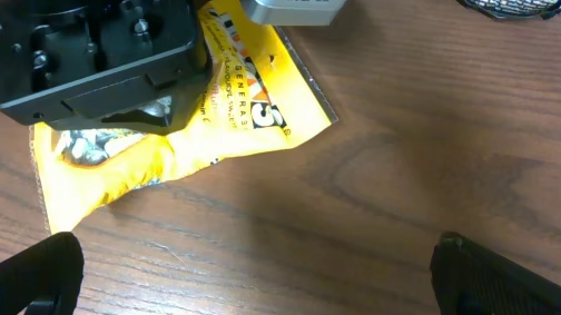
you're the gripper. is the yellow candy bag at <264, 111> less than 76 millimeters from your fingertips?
No
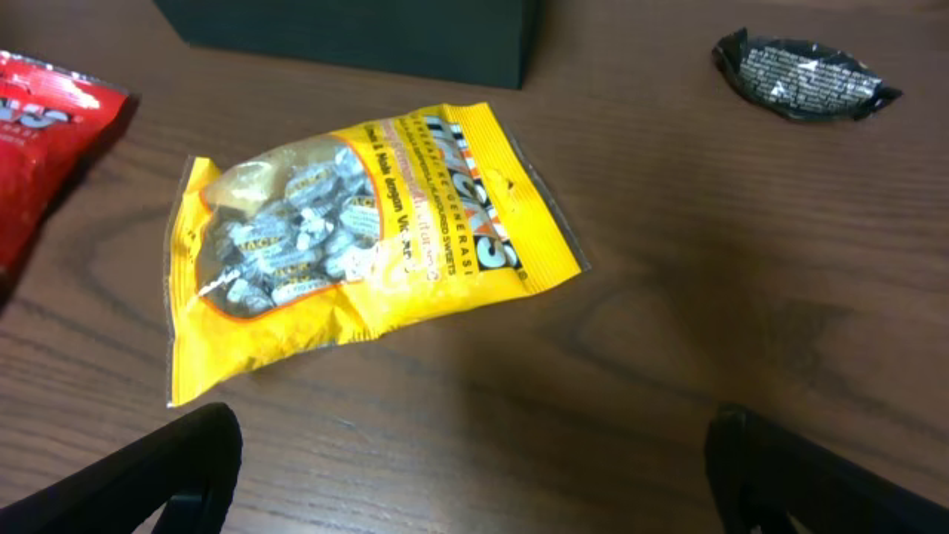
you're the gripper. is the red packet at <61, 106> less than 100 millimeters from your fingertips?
No
